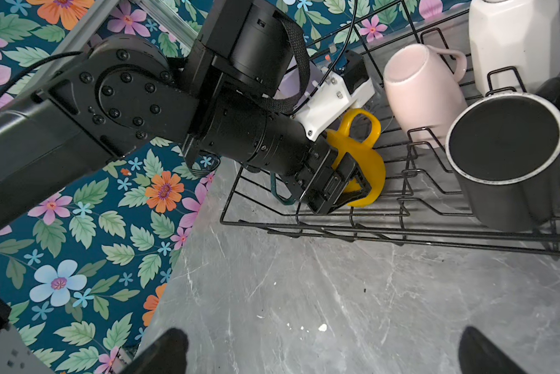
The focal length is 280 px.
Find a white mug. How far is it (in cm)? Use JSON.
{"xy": [513, 22], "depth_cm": 26.0}
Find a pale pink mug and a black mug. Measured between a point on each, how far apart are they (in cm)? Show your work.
Pale pink mug: pixel (420, 96), depth ≈ 30.8 cm
Black mug: pixel (509, 154), depth ≈ 21.4 cm
Offset across the image ≈ 7.4 cm
Depth offset = 30.8 − 21.4 = 9.4 cm
Straight-line distance = √(offset across the image² + depth offset²) = √(7.4² + 9.4²) = 12.0 cm
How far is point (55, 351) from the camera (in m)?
0.591
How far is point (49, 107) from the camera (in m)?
0.174
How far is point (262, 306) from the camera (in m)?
0.460
